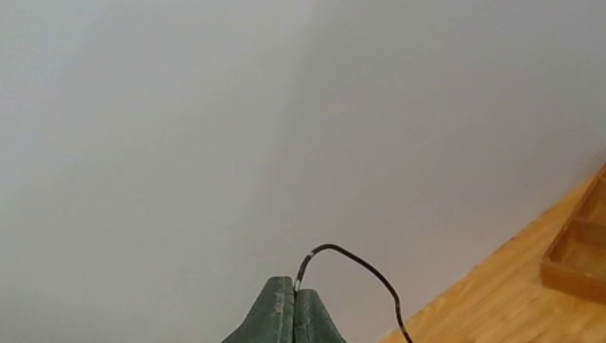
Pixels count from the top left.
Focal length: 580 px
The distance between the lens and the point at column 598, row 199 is 817 mm.
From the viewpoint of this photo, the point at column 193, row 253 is 590 mm away.
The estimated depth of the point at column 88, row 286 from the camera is 544 mm.
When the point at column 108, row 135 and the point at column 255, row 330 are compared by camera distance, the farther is the point at column 108, row 135.
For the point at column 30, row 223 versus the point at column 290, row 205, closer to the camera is the point at column 30, row 223.
